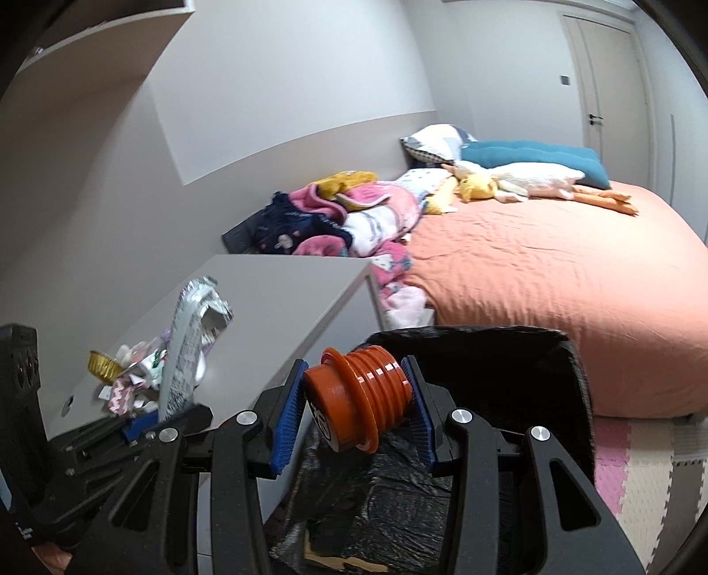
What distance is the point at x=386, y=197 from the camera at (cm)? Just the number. 89.6
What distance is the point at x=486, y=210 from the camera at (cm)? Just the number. 110.7
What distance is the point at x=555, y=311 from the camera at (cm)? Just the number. 59.6
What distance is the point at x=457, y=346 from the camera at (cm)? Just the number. 38.2
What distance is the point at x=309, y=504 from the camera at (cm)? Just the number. 25.1
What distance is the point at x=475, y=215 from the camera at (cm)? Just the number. 109.7
